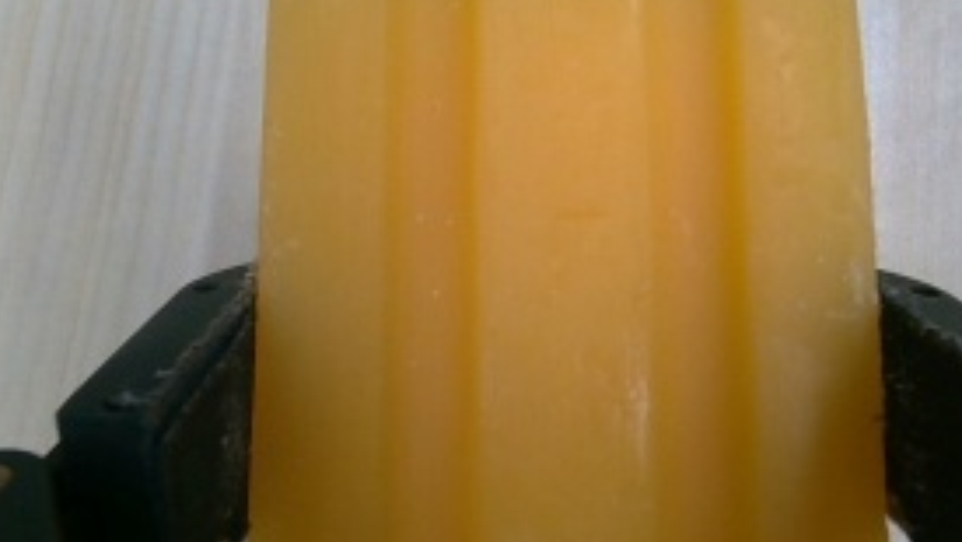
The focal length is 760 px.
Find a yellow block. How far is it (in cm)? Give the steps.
Position in the image: (564, 498)
Edge pixels: (260, 304), (876, 304)
Apparent size = 876 - 260 = 616 px
Real size ≈ 6.4 cm
Distance from the camera = focal length × real size / apparent size = 760 × 6.4 / 616 = 7.9 cm
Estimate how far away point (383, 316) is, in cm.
7.8
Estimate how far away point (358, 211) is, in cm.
7.9
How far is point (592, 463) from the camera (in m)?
0.07
